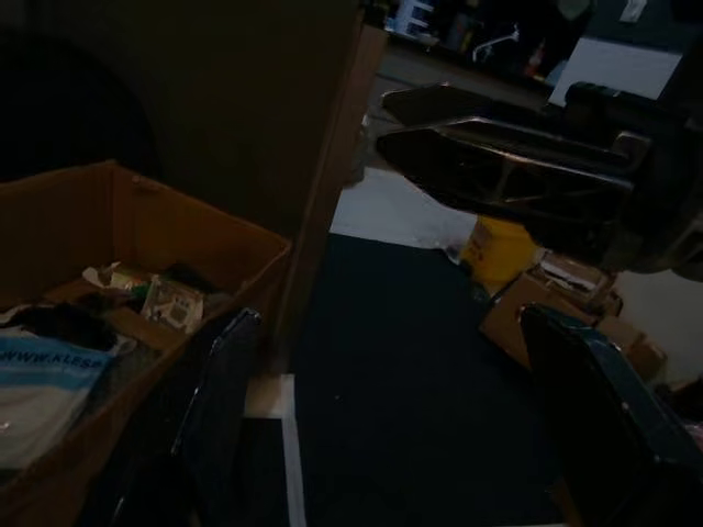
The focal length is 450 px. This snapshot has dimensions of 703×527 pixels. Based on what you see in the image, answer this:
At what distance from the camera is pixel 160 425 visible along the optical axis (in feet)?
0.225

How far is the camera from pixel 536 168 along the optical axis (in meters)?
0.121

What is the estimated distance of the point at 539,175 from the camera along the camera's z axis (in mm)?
122

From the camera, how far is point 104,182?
62.5 centimetres

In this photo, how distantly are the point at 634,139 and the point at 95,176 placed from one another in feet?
2.121

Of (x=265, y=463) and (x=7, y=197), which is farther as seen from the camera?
(x=265, y=463)

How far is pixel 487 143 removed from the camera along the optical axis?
121 millimetres

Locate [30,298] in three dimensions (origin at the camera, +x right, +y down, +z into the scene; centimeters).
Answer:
(-42.2, 5.2, 57.6)

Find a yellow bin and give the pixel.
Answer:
[499,243]

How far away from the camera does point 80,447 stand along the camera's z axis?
1.029 feet

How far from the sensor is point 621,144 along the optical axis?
137 mm

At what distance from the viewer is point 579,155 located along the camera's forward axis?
12.1 centimetres

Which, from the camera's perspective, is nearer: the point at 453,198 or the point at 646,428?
the point at 646,428

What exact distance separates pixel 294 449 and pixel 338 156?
0.617 metres

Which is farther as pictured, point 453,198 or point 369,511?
point 369,511

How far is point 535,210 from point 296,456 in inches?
36.68

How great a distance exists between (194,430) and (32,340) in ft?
1.470

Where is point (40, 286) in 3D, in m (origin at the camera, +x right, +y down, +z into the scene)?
(-0.415, 0.037, 0.585)
